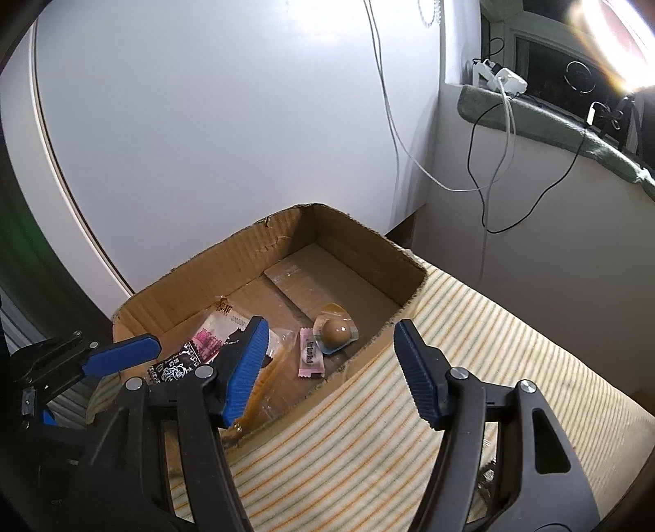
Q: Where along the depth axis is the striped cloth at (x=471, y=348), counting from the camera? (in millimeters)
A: 203
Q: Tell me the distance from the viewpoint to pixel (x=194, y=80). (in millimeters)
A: 155
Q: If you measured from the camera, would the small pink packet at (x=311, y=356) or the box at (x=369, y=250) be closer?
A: small pink packet
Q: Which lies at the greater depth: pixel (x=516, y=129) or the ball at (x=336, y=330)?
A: pixel (x=516, y=129)
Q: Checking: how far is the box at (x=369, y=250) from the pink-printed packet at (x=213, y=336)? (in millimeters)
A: 168
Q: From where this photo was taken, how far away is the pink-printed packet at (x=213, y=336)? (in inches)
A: 7.3
